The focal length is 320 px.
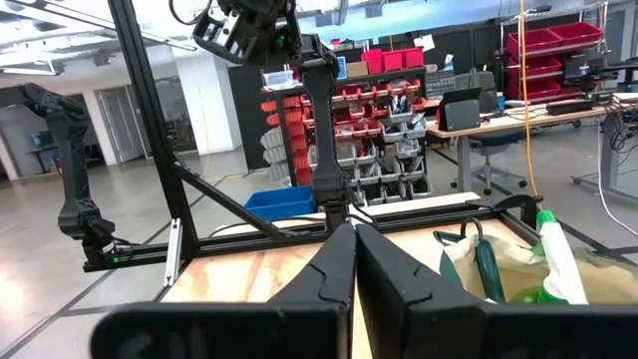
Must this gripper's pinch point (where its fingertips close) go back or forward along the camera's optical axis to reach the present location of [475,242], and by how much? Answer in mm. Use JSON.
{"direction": "forward", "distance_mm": 283}

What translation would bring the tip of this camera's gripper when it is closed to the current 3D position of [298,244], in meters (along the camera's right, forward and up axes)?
(-0.063, 0.657, -0.134)

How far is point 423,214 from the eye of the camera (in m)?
0.784

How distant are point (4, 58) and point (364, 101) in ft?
17.085

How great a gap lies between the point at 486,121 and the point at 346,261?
2544mm

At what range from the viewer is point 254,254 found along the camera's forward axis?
0.756 m

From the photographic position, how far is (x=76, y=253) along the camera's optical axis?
3.278 meters

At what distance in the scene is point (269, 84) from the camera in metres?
2.755

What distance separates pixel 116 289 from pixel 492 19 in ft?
18.436

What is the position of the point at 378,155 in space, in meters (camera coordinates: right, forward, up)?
(0.428, 2.374, 0.191)

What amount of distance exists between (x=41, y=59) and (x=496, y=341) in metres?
6.220

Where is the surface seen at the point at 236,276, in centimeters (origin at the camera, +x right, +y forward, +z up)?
(-17.5, 67.0, -20.0)

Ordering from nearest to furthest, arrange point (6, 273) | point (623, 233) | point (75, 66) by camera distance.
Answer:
point (623, 233)
point (6, 273)
point (75, 66)

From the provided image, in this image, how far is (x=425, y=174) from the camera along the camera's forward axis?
238.9 centimetres

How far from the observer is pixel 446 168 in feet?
12.562

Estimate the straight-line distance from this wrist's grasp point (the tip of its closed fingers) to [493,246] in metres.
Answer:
0.352

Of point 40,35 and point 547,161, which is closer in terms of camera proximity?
point 547,161

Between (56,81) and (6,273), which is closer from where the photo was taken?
(6,273)

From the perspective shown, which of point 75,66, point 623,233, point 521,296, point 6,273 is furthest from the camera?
point 75,66

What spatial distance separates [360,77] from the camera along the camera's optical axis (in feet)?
7.232

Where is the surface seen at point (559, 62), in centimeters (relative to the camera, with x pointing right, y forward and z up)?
(312.9, 414.8, 155.0)

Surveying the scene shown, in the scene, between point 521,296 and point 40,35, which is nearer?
point 521,296

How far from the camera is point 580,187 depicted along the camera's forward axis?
9.121 ft

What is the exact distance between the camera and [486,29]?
4.590m

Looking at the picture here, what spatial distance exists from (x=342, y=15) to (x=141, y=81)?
15.278 ft

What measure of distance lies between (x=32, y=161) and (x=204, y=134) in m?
2.591

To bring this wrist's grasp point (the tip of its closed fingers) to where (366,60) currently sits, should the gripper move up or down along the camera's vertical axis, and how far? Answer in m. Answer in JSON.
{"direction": "up", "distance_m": 0.847}
